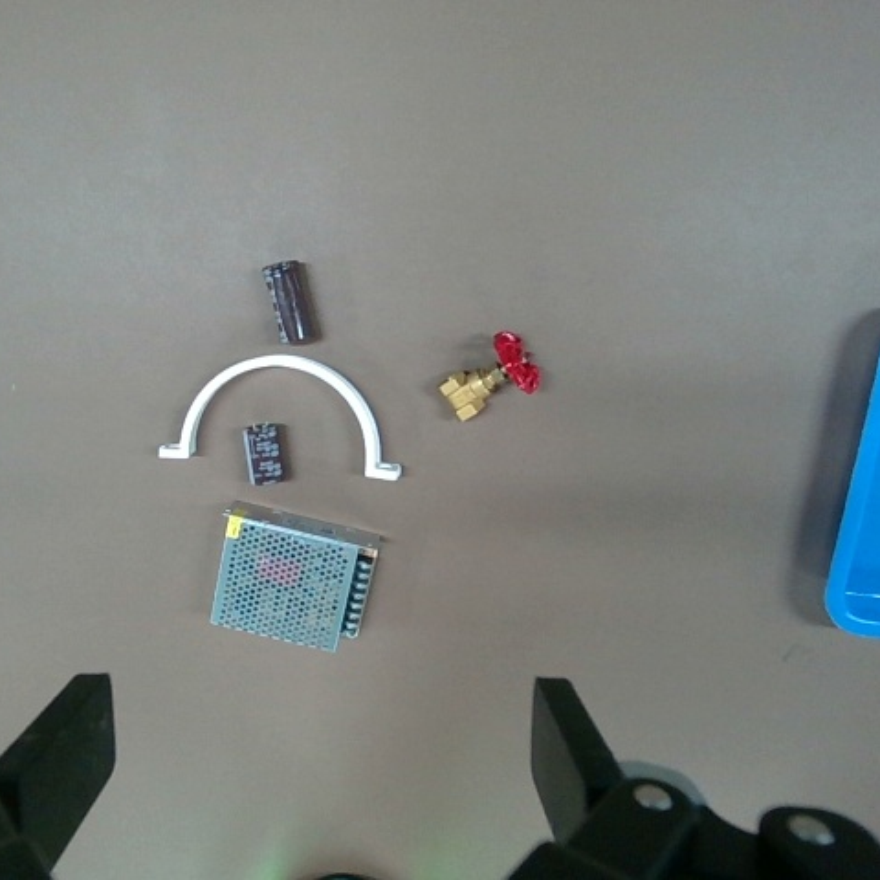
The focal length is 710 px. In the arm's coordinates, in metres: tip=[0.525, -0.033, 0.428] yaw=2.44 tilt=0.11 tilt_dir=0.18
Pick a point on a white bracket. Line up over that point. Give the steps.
White bracket: at (380, 468)
Where the gripper would land: (391, 432)
Gap right in the image: about -0.009 m
Gap up in the image: about -0.027 m
Image right, in the arm's axes = (cos(yaw), sin(yaw)) = (cos(2.44), sin(2.44)) = (-0.764, 0.645)
Image up, in the arm's axes = (-sin(yaw), cos(yaw)) = (-0.645, -0.764)
Move = gap right * image right + gap up * image up = -0.009 * (-0.764, 0.645) + (-0.027) * (-0.645, -0.764) = (0.024, 0.015) m
New position = tip + move = (0.525, -0.033) + (0.024, 0.015) = (0.549, -0.018) m
Length of the move = sqrt(0.024^2 + 0.015^2) = 0.028 m
Lined up to begin with (within 0.02 m)? 0.028 >= 0.02, so no
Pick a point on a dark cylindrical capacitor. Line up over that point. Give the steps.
Dark cylindrical capacitor: at (285, 275)
Where the gripper would land: (391, 432)
Gap right in the image: about -0.080 m
Gap up in the image: about 0.126 m
Image right, in the arm's axes = (cos(yaw), sin(yaw)) = (cos(2.44), sin(2.44)) = (-0.764, 0.645)
Image up, in the arm's axes = (-sin(yaw), cos(yaw)) = (-0.645, -0.764)
Move = gap right * image right + gap up * image up = -0.080 * (-0.764, 0.645) + 0.126 * (-0.645, -0.764) = (-0.020, -0.148) m
New position = tip + move = (0.525, -0.033) + (-0.020, -0.148) = (0.505, -0.181) m
Length of the move = sqrt((-0.020)^2 + (-0.148)^2) = 0.149 m
Lined up to begin with (within 0.02 m)? 0.149 >= 0.02, so no
